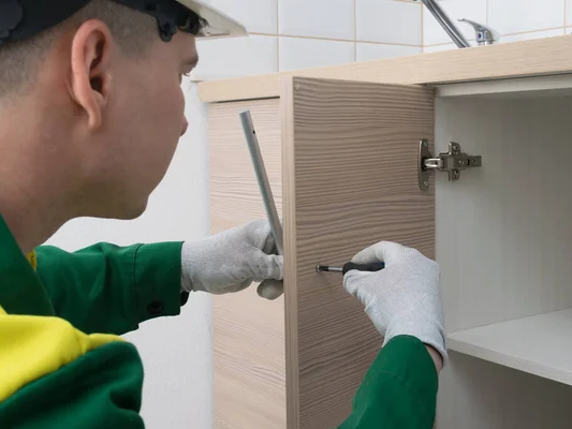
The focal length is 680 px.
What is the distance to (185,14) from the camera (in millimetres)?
550

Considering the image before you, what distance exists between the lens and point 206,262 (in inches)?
32.1

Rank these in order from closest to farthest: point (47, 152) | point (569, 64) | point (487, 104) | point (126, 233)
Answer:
point (47, 152), point (569, 64), point (487, 104), point (126, 233)

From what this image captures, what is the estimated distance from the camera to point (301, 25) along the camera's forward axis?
134 centimetres

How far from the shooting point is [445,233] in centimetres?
81

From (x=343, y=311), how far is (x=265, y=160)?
0.32m

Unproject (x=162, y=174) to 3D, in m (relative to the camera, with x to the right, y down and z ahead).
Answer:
(-0.10, -0.03, 0.57)

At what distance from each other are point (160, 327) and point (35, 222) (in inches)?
26.1

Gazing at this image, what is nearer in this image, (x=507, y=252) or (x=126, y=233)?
(x=507, y=252)

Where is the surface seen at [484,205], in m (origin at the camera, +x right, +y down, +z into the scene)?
(0.25, -0.01, 0.84)

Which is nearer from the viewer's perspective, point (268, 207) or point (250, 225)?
point (268, 207)

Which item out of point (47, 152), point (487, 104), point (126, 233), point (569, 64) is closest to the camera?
point (47, 152)

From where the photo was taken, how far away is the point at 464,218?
2.70ft

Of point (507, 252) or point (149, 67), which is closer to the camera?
point (149, 67)

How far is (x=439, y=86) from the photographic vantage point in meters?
0.76

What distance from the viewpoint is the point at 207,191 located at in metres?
1.16

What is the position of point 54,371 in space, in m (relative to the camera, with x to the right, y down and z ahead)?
(-0.12, 0.08, 0.35)

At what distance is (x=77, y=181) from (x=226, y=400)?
0.73m

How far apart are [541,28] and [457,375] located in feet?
2.74

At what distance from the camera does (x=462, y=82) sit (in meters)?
0.73

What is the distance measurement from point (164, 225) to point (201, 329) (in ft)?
0.64

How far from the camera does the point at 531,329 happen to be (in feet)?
2.88

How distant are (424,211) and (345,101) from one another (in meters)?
0.18
